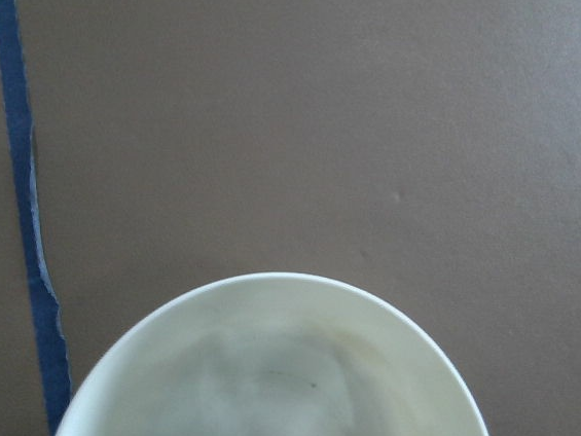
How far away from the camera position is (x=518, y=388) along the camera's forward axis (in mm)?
188

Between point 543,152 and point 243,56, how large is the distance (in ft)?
0.448

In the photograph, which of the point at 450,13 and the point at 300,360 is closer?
the point at 300,360

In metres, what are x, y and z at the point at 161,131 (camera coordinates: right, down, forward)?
(-0.053, -0.036, 0.196)

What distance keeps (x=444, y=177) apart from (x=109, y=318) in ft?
0.475

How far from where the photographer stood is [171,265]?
18.5cm

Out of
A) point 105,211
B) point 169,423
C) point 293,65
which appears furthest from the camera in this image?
point 293,65

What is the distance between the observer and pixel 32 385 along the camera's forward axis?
0.563 feet

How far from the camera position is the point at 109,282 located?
0.180m

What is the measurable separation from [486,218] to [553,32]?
10.0 cm

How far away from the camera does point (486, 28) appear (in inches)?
8.71

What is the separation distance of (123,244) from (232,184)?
0.049 metres

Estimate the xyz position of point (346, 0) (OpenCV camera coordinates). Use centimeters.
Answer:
(2.5, -9.8, 21.9)

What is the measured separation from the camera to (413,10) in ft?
0.724

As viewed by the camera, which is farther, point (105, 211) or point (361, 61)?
point (361, 61)

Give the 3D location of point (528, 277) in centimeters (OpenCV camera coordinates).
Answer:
(9.7, 2.4, 19.6)

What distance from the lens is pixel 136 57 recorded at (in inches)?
7.94

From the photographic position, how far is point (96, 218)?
0.185 meters

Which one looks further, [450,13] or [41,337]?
[450,13]

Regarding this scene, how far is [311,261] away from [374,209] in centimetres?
3.4

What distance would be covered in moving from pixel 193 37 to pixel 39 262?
0.111 metres

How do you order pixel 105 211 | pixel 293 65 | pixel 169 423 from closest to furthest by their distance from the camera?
1. pixel 169 423
2. pixel 105 211
3. pixel 293 65

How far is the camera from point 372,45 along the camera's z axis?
0.214 metres
